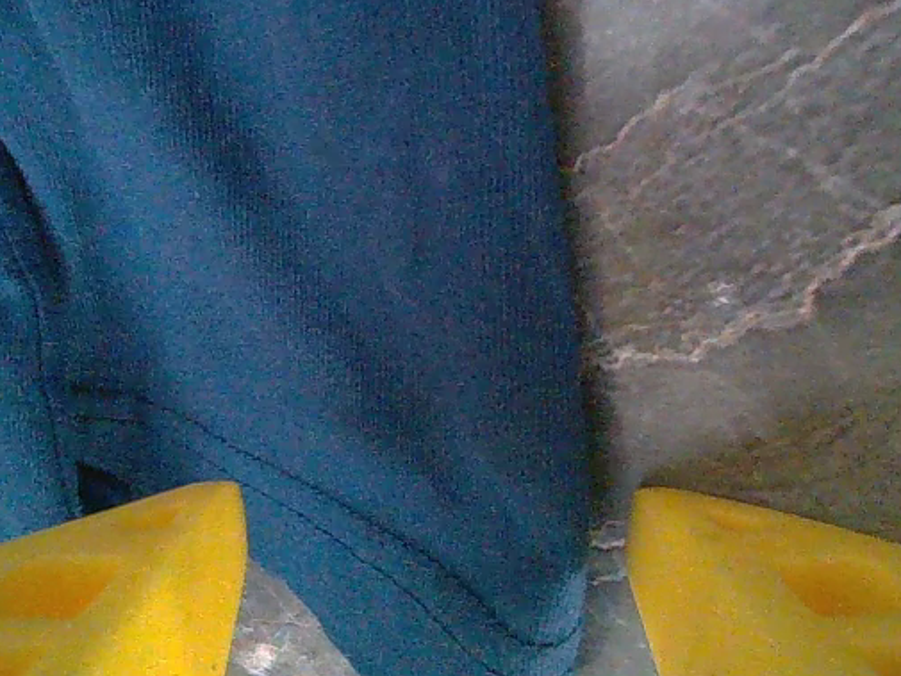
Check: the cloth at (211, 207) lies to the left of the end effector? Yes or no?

Yes.

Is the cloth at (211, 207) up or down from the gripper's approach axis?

up

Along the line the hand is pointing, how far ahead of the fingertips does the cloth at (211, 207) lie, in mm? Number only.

25

